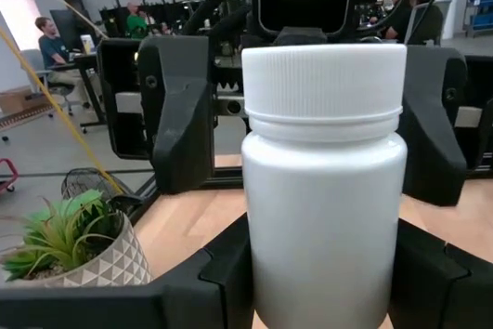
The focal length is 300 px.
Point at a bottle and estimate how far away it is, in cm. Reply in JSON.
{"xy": [322, 181], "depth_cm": 6.0}
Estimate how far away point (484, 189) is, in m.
0.57
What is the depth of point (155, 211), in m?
0.63
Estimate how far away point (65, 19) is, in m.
3.77
